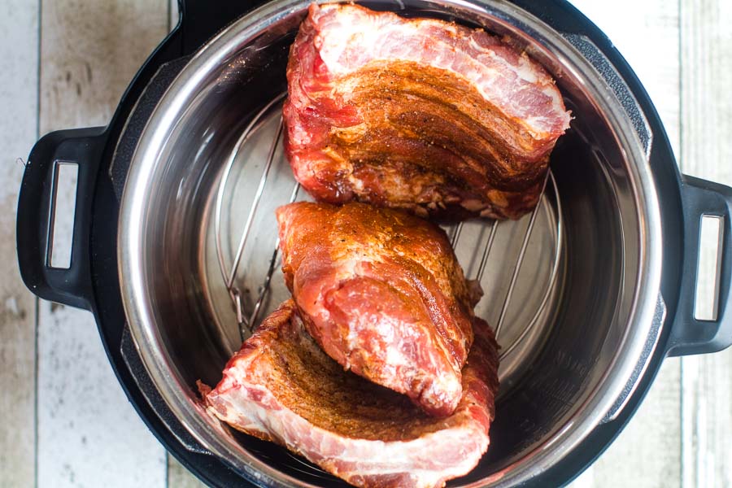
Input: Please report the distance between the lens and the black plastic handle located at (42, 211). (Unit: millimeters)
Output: Approximately 457 millimetres.
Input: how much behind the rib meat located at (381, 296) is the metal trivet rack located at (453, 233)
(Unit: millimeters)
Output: 122 millimetres farther.
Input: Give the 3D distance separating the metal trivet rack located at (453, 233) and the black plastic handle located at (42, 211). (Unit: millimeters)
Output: I get 218 millimetres.
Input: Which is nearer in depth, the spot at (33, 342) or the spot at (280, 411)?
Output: It looks like the spot at (280, 411) is nearer.
